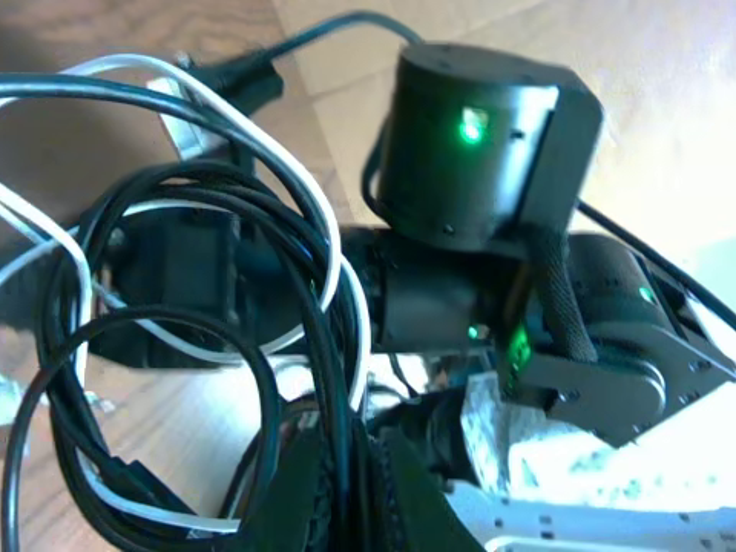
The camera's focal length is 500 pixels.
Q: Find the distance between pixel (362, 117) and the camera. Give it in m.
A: 0.812 m.
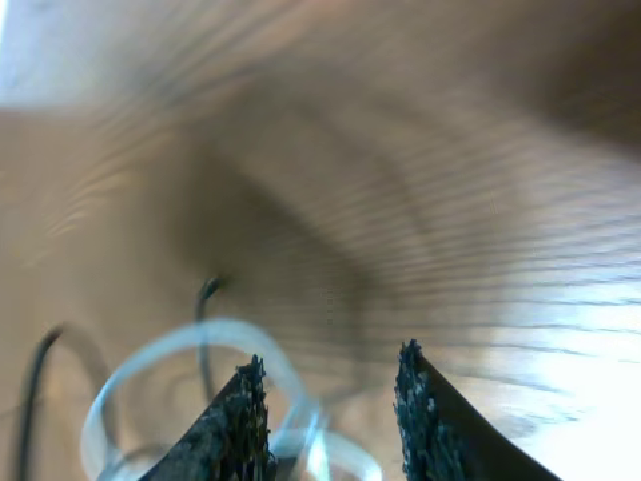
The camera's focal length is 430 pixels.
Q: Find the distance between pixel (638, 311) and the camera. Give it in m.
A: 0.135 m.
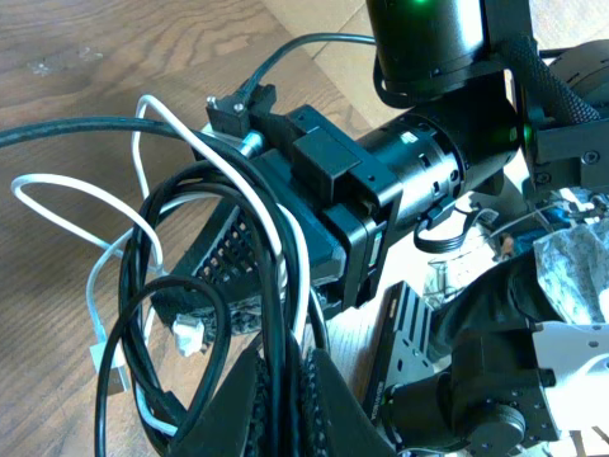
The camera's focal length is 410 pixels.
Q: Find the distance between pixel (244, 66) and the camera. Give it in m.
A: 0.608 m.
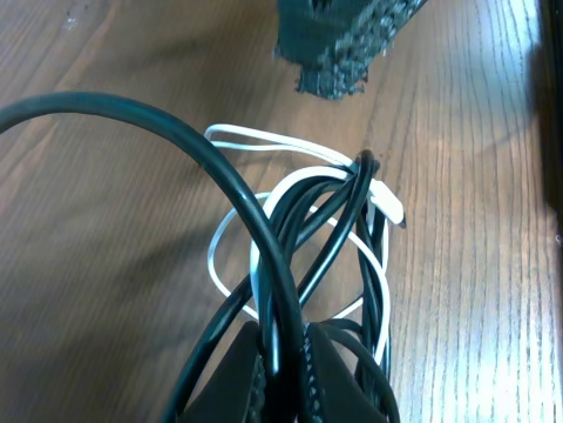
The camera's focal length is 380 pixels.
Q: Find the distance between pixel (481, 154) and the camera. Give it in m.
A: 0.281 m.
